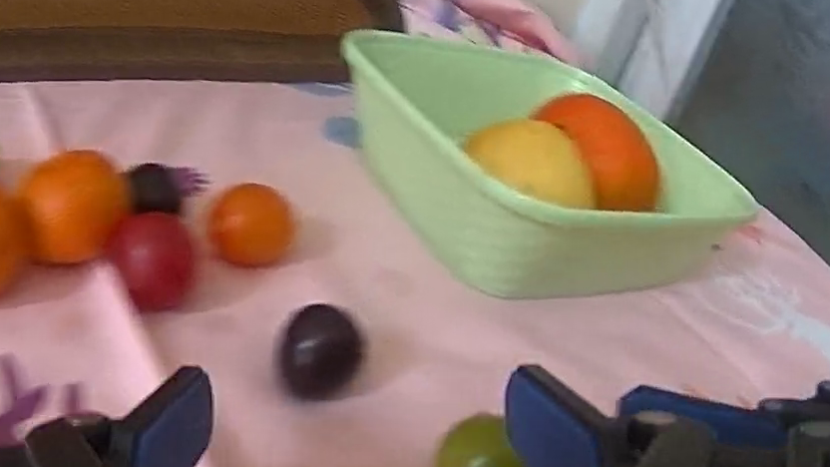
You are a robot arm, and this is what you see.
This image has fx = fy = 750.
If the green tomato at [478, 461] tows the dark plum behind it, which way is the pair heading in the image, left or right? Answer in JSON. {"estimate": "right"}
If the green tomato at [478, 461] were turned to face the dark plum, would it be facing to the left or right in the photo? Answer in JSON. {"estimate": "left"}
